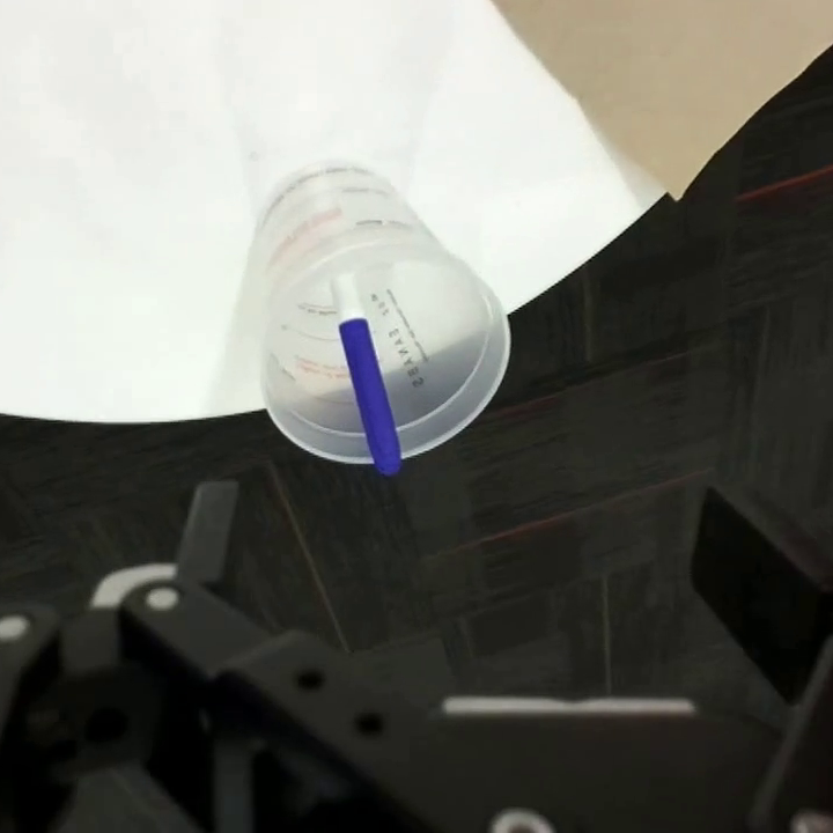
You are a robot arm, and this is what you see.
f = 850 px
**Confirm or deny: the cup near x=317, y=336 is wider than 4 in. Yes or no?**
no

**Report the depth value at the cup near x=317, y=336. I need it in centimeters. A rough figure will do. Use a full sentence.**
The depth of the cup near x=317, y=336 is 33 cm.

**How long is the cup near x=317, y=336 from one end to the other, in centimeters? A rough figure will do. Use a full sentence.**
At its longest, the cup near x=317, y=336 measures roughly 12 cm.

